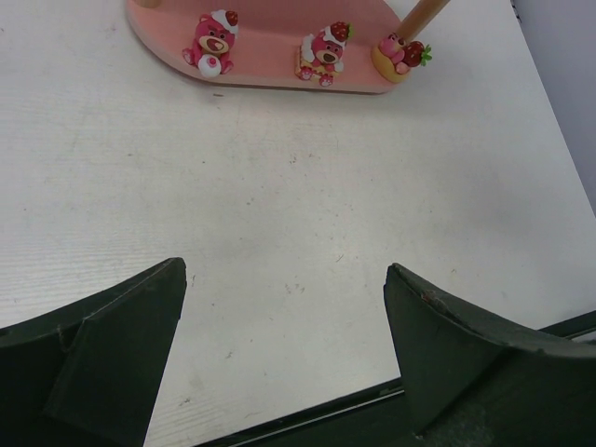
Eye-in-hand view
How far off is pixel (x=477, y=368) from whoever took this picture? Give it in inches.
Roughly 2.9 in.
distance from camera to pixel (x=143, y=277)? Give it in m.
About 0.118 m.
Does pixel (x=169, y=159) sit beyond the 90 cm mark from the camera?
No
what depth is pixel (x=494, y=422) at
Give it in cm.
Estimated at 6.8 cm.
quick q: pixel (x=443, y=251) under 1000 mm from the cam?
Yes
